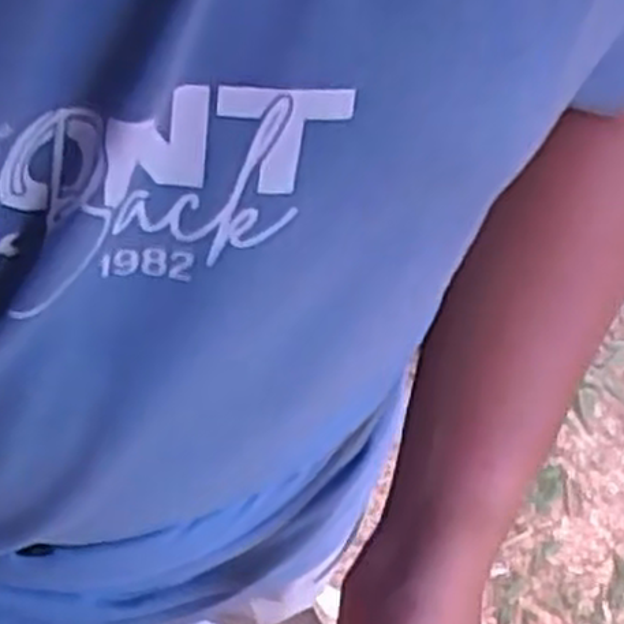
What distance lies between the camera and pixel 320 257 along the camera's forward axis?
30.9cm

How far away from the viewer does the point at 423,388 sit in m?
0.518

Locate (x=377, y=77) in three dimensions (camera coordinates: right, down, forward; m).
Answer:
(0.017, -0.060, 0.273)

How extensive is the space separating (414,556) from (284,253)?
231mm

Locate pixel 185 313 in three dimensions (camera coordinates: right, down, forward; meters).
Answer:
(-0.040, 0.001, 0.321)

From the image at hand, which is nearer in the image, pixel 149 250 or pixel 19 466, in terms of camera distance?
pixel 149 250

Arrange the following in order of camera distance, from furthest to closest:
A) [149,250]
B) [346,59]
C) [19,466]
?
[19,466] → [149,250] → [346,59]

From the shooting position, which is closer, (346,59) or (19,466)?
(346,59)

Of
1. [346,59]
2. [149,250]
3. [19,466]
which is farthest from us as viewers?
[19,466]

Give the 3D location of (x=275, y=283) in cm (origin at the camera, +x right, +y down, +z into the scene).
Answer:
(-1.1, -0.8, 31.6)

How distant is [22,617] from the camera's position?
58.2cm

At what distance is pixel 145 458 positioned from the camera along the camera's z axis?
1.230 feet

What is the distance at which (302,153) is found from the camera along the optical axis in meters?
0.281

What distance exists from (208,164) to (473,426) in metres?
0.249

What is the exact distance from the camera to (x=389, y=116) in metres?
0.282

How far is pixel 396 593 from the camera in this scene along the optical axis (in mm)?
485

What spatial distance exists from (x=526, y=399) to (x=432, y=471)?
5.6 centimetres

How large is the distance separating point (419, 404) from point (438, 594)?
0.095m

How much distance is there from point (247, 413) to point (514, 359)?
0.169 m

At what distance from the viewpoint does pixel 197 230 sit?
0.966 ft

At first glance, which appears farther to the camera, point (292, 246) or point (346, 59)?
point (292, 246)

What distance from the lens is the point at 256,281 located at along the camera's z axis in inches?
12.38

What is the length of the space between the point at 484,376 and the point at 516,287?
44 mm
